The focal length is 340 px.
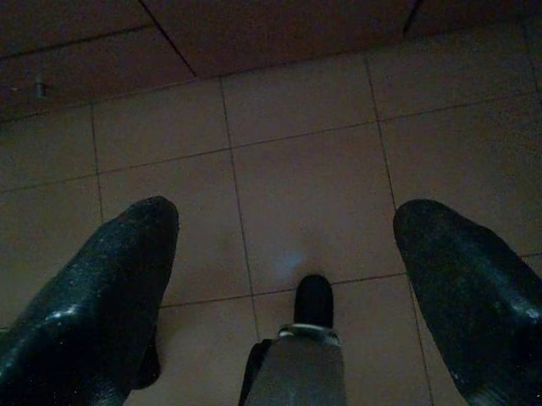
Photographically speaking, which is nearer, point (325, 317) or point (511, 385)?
point (511, 385)

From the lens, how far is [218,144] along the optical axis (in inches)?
27.49

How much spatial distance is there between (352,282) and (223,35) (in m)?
0.488

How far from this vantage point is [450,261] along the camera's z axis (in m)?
0.072

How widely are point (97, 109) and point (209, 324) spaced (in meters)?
0.512

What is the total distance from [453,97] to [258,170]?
397 millimetres

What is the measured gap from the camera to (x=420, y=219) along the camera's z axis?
3.37 inches

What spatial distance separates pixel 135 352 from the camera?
7.1 cm

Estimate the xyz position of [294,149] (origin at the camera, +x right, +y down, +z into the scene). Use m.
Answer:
(0.045, -0.097, 0.677)

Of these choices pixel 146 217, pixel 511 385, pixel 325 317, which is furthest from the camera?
pixel 325 317

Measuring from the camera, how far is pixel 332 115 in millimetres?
670

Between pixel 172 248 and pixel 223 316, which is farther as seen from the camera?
pixel 223 316

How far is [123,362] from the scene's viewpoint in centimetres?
6.7

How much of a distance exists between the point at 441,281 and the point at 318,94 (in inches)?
25.43

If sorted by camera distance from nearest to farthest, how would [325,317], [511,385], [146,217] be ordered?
[511,385] → [146,217] → [325,317]

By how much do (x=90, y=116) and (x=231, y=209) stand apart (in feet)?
1.225

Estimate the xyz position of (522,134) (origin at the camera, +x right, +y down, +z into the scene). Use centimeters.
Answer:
(46.0, -11.6, 62.4)

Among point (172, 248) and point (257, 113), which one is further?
point (257, 113)

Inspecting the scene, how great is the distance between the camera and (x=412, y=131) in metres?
0.648

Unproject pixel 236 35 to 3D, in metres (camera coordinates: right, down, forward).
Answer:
(-0.055, -0.262, 0.547)

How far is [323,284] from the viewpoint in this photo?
25.35 inches

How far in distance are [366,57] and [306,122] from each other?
17.1 cm

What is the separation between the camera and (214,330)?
67.7cm
